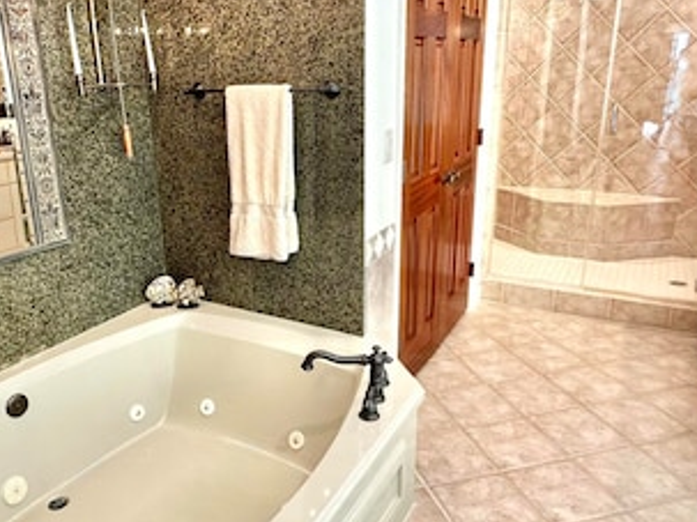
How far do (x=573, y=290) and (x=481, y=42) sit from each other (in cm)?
160

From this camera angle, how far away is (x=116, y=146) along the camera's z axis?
2.25 meters

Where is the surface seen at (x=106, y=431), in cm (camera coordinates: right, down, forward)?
(-91, 64, 208)

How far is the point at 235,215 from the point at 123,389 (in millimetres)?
802

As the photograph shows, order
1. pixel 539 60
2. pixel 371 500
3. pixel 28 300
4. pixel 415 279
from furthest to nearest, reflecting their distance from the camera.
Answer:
pixel 539 60 → pixel 415 279 → pixel 28 300 → pixel 371 500

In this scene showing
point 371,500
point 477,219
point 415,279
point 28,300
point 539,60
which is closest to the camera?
point 371,500

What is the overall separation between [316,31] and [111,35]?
82 cm

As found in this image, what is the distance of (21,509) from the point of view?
5.84 feet

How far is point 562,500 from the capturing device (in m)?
2.17

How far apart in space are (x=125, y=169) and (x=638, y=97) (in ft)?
11.3

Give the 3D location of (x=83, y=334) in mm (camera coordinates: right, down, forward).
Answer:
(-1058, 293, 2194)

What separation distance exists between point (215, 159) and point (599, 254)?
305 centimetres

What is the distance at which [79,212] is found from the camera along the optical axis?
213cm

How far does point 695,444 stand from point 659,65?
2614 mm

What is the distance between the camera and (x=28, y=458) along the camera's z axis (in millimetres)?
1818

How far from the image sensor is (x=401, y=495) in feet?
6.38

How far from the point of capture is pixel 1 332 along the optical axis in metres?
1.89

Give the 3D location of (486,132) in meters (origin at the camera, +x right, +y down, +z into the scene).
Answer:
(0.77, -0.74, 3.50)

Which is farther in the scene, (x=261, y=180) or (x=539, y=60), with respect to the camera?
(x=539, y=60)

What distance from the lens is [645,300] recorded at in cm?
361

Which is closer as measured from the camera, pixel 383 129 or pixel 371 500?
pixel 371 500

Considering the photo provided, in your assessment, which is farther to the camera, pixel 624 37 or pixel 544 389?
pixel 624 37

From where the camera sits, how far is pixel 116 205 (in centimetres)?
229
